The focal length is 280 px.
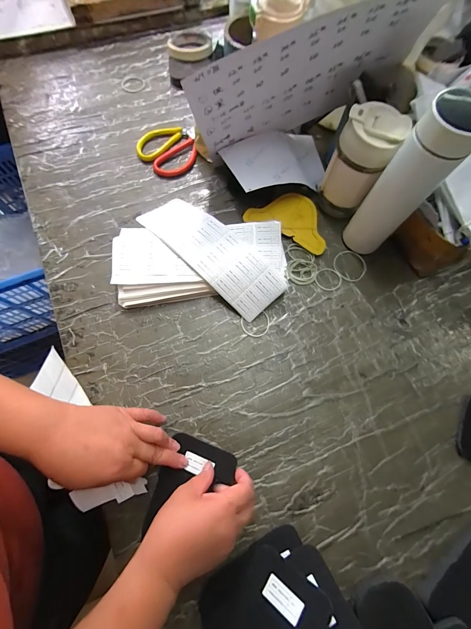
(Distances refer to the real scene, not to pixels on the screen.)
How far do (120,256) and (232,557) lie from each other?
432 mm

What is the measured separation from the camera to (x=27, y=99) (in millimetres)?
559

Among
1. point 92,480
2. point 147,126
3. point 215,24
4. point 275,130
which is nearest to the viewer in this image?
point 92,480

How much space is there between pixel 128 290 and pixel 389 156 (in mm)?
401

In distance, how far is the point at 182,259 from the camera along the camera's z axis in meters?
0.434

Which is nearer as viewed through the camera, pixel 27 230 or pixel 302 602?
pixel 302 602

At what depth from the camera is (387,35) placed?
1.187 feet

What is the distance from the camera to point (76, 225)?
1.573 ft

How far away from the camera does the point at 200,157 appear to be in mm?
531

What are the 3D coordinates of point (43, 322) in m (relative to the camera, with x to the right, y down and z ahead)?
(-0.588, 0.024, 0.866)

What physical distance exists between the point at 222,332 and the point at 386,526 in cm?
33.0

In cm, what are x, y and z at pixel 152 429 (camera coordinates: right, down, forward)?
(-9.8, 13.7, 33.6)

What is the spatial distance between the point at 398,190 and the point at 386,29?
20.1cm

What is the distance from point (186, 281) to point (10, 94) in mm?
547

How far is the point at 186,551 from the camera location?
0.882 ft

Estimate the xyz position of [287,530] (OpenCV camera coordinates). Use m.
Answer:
(0.065, 0.268, 0.350)

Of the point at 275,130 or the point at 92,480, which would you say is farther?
the point at 275,130

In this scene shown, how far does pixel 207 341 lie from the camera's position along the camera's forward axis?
428 millimetres

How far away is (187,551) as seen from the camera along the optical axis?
269mm

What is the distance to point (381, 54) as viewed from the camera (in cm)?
39.4

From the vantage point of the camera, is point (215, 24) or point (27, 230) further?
point (27, 230)

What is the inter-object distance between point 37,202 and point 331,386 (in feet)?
1.874

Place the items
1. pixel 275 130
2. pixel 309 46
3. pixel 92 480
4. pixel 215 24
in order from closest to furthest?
pixel 92 480
pixel 309 46
pixel 275 130
pixel 215 24
